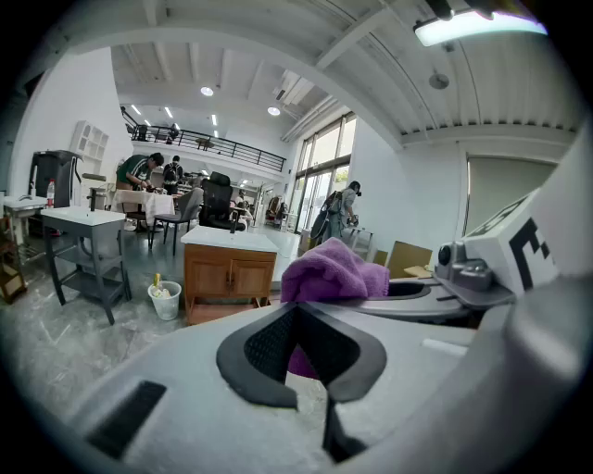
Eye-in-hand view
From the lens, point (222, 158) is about 5.14 m away.
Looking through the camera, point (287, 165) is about 6.34 m away.
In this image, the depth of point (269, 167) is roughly 6.23 m.
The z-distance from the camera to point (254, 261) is 0.90 m.
